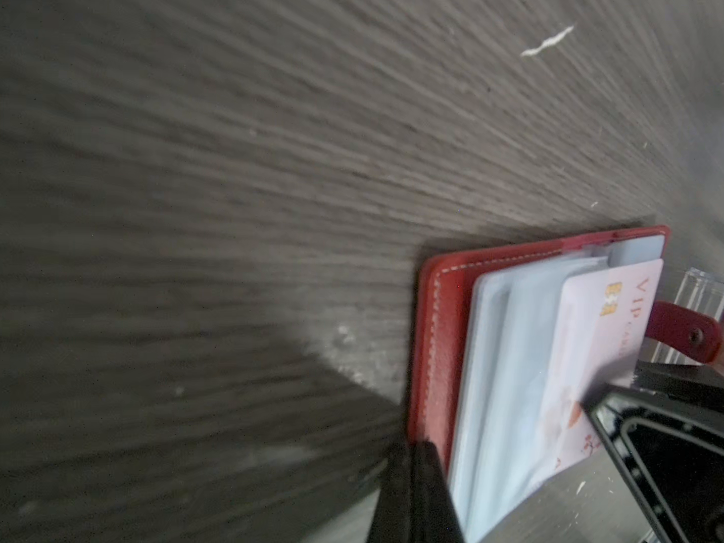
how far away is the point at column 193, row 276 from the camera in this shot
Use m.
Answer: 0.055 meters
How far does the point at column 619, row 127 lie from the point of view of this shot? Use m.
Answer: 0.110 meters
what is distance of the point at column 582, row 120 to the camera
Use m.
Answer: 0.097 meters
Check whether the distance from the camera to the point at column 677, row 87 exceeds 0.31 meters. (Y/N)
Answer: N
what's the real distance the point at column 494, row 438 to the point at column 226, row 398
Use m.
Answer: 0.079 meters
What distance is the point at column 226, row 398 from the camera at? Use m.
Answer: 0.062 meters
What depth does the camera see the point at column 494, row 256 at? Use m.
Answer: 0.084 meters
